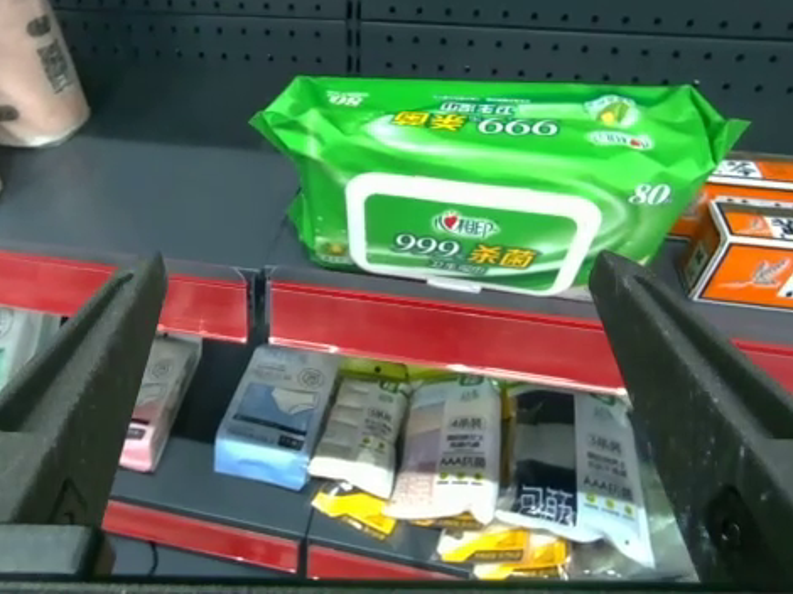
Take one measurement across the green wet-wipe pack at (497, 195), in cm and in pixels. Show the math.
Real size ≈ 10.4 cm
Edge pixels: (495, 288), (500, 84)
Size in the image = √((500 − 495)² + (288 − 84)²) = 204 px
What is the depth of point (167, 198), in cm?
40.6
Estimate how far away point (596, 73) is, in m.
0.483
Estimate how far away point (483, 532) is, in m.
0.586
